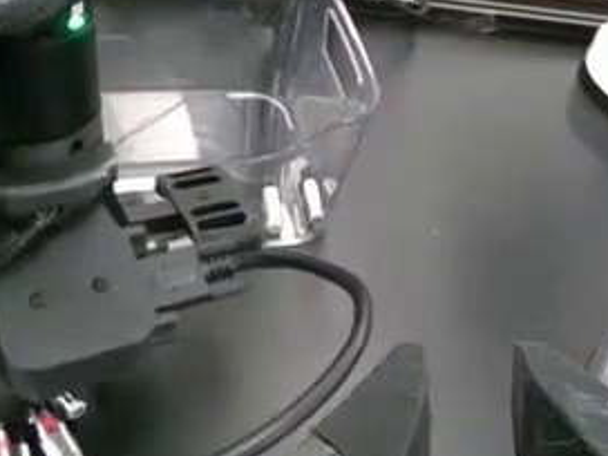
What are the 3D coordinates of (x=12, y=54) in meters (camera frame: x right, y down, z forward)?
(-0.080, -0.048, 0.214)

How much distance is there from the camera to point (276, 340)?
40.7cm

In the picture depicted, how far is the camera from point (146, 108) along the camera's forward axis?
0.532 metres

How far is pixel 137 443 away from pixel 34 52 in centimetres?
20.8

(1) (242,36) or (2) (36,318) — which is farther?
(1) (242,36)

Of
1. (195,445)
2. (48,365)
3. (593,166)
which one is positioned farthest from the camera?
(593,166)

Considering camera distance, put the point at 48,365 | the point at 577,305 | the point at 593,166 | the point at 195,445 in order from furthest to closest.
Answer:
the point at 593,166, the point at 577,305, the point at 195,445, the point at 48,365

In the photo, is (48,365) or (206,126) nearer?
(48,365)

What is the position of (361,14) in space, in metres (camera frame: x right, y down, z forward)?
(0.053, -0.191, 0.655)

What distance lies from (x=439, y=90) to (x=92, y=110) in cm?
40.1

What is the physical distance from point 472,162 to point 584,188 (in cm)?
8.9

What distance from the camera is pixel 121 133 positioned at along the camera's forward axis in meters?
0.511

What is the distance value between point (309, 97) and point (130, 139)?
124 mm

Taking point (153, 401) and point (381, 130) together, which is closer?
point (153, 401)

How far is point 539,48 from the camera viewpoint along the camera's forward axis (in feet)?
2.186

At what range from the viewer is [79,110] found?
24.0 centimetres

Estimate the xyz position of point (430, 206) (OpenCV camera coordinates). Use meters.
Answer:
(0.089, -0.015, 0.499)

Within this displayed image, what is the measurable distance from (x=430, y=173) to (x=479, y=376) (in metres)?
0.171

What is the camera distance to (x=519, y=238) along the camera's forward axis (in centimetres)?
48.7

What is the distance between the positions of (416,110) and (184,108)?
0.178 meters

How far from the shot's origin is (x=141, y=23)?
0.571 metres

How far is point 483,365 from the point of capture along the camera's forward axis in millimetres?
410

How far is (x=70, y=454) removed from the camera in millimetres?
339
